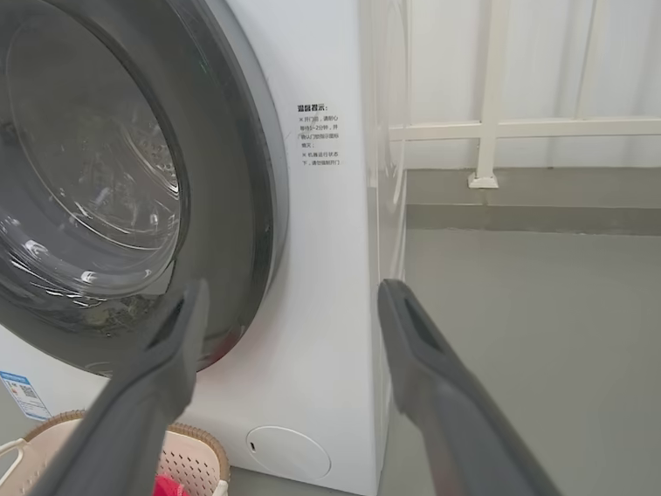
(1) If I'm looking through this camera, how far away is the spot at (541, 308)?
(A) 1634mm
(B) 829mm
Solution: (B)
(2) Of the spot at (80, 138) and the white railing at (595, 127), which is a longer way from the camera?
(A) the white railing at (595, 127)
(B) the spot at (80, 138)
Solution: (A)
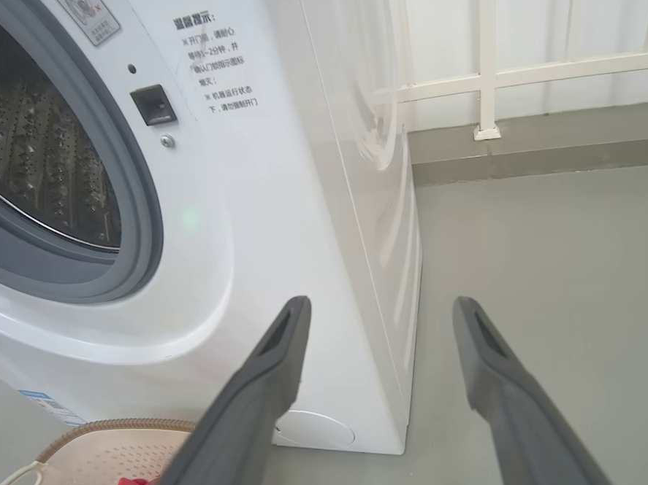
(3) If I'm looking through this camera, how far away is the washing machine at (253, 243)?
(A) 617mm
(B) 985mm
(C) 242mm
(D) 386mm
Solution: (C)
(4) Of the spot at (251, 153) and the spot at (510, 141), which is a longer way from the camera?
(A) the spot at (510, 141)
(B) the spot at (251, 153)
Solution: (A)
